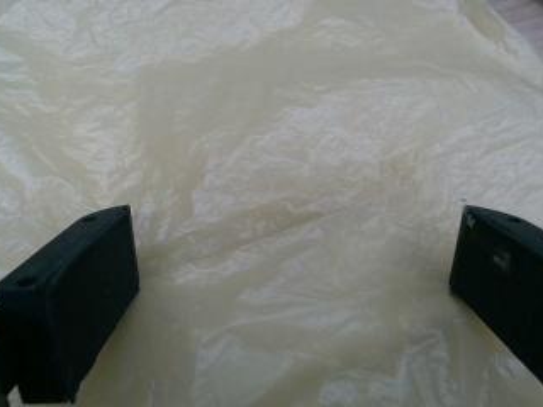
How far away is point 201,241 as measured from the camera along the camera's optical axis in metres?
0.105

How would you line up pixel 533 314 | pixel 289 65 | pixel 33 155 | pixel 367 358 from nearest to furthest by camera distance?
pixel 533 314 → pixel 367 358 → pixel 33 155 → pixel 289 65

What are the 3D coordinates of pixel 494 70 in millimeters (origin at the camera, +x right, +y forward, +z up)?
(82, 137, 49)

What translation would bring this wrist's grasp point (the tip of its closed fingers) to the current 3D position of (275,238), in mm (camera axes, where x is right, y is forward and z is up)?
(-4, -8, -2)

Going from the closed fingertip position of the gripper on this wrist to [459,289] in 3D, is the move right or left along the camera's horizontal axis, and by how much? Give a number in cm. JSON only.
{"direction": "right", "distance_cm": 4.0}

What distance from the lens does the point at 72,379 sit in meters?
0.064

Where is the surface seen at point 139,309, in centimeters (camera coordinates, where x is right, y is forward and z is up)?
(-3.4, 9.4, -2.8)

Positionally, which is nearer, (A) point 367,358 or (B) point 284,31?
(A) point 367,358

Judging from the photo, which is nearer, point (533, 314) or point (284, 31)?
point (533, 314)

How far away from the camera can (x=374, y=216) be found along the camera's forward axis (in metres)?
0.110

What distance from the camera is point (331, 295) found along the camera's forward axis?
0.099 metres

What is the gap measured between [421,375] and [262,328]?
0.041 metres

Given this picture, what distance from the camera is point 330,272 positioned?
0.102 m

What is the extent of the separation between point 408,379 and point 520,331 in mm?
29

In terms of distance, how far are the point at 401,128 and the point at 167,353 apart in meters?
0.099

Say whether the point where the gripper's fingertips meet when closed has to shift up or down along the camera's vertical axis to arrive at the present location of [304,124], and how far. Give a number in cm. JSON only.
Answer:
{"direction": "up", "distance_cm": 3.4}

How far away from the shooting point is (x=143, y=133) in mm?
121

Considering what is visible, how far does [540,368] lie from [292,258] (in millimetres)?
57

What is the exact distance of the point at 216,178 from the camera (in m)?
0.114

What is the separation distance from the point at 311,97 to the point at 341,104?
0.011 m

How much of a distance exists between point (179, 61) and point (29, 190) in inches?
2.69

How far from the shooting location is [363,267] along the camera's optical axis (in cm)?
10.3

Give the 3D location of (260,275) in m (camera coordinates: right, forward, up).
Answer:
(-0.003, 0.101, -0.020)

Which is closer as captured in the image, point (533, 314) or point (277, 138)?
point (533, 314)

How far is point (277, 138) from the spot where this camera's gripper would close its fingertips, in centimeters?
3.0

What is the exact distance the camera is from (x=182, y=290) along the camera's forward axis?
9.8 cm

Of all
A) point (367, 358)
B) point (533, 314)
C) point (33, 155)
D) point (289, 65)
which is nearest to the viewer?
point (533, 314)
